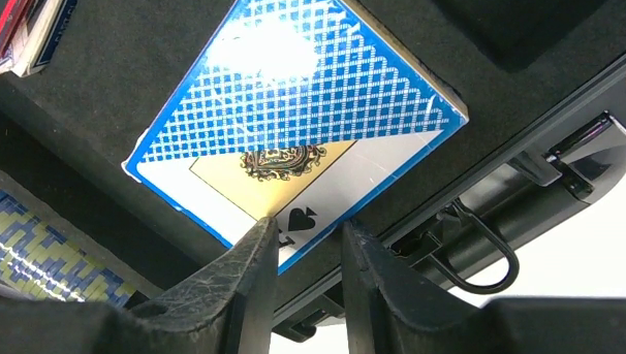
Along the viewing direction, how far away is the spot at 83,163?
approximately 189 millimetres

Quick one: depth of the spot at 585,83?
approximately 112 millimetres

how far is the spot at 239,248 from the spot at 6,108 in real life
approximately 141 millimetres

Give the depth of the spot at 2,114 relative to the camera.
approximately 187 millimetres

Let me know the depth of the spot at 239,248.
approximately 111 millimetres

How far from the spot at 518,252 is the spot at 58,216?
approximately 198 millimetres

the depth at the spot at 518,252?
approximately 204 millimetres

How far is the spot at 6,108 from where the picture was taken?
approximately 186 millimetres

